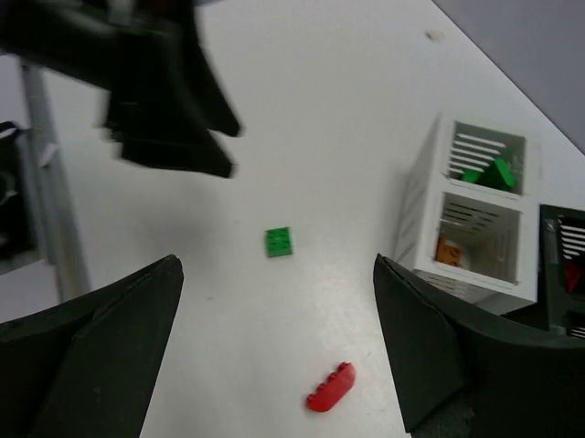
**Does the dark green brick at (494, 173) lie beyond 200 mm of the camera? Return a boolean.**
True

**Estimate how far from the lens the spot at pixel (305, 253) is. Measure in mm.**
465 mm.

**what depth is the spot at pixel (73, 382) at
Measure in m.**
0.077 m.

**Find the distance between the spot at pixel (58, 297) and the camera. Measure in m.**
0.450 m.

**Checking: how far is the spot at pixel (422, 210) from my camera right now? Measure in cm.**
34.5 cm.

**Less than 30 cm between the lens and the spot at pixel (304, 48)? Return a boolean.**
False

